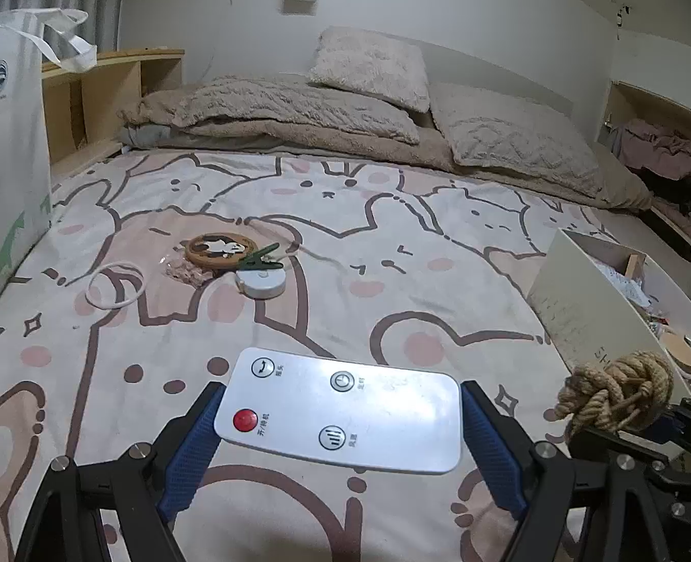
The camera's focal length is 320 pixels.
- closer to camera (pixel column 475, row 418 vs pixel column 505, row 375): pixel column 475, row 418
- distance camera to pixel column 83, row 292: 0.27 m
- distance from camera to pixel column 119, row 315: 0.27 m
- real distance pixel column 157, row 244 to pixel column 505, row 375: 0.45 m
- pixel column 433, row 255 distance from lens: 0.44 m
